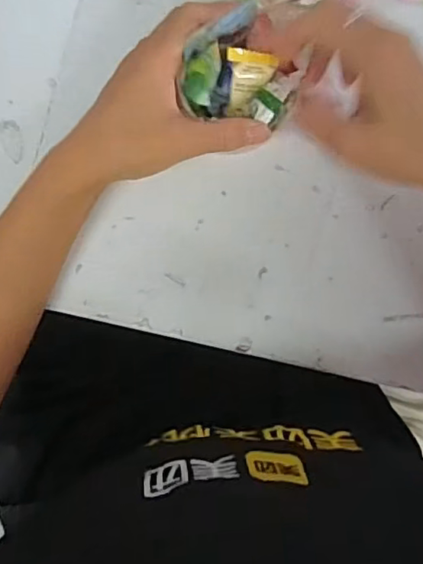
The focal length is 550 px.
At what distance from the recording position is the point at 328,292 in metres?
0.410

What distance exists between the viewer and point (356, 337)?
412 millimetres

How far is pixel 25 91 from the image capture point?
0.384m

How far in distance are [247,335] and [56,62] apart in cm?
23.7

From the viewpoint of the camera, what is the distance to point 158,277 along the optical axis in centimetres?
39.5

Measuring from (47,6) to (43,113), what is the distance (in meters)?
0.077

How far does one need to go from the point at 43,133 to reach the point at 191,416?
268 millimetres

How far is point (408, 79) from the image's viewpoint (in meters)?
0.274

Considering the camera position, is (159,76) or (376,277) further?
(376,277)

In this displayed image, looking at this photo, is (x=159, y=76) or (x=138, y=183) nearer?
(x=159, y=76)

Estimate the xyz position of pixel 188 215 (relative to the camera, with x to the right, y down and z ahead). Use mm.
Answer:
(-17, -48, 397)

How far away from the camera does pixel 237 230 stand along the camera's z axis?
1.311 feet

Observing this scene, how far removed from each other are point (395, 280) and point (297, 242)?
81mm

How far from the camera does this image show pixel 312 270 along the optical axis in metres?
0.409

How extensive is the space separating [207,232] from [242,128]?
9.0 cm

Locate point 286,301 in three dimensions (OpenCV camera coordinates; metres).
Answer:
(0.056, 0.014, 0.406)

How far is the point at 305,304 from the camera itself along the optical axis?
1.340ft

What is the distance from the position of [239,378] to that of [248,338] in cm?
11.0

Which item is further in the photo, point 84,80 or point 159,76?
point 84,80

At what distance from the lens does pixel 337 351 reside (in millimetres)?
411

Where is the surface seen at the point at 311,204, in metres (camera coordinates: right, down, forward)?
(0.075, -0.058, 0.407)
